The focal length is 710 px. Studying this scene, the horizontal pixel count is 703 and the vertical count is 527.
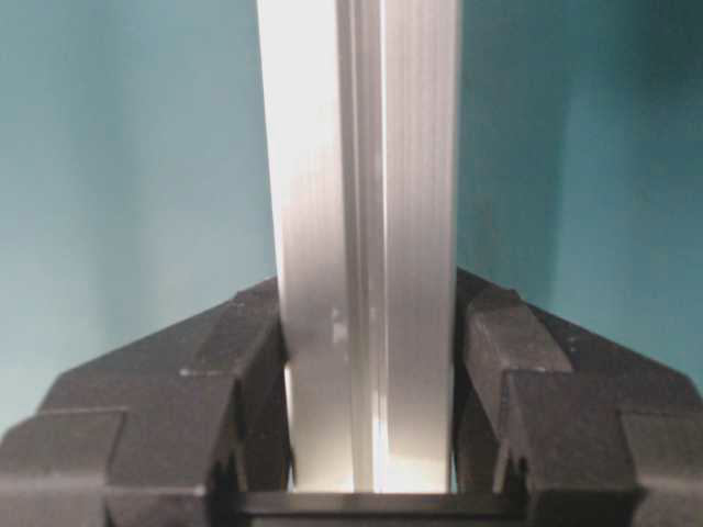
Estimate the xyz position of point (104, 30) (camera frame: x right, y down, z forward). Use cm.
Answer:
(-7.4, -7.4, 21.8)

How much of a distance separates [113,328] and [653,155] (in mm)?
194

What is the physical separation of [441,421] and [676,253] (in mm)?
147

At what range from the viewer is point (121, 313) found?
10.16 inches

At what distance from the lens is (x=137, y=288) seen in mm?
254

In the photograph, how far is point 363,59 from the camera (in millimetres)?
111

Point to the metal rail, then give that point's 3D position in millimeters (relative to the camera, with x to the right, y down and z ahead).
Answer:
(368,253), at (4, -4, 122)

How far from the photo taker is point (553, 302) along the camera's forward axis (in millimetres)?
244

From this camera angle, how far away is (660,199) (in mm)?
231

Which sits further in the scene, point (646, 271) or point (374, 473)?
point (646, 271)

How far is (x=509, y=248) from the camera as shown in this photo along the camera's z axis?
0.24m

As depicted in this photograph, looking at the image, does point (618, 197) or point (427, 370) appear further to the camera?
point (618, 197)

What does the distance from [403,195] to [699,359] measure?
18.5 cm

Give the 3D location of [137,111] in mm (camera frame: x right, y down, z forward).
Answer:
(-67, -52, 228)

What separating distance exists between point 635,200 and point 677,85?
0.122 feet

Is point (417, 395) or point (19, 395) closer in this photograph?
point (417, 395)

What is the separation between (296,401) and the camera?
0.421 ft

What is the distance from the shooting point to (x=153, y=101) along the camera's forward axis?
0.23 metres
